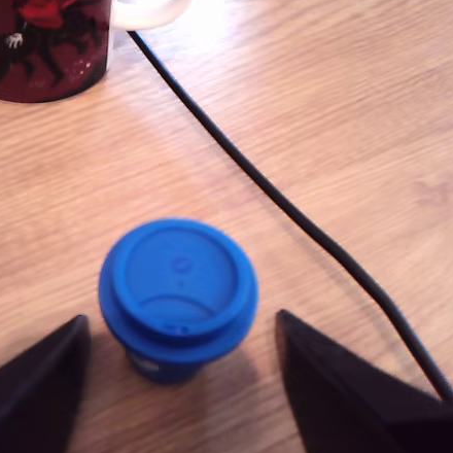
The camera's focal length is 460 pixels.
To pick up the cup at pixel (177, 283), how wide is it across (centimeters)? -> 3.4 cm
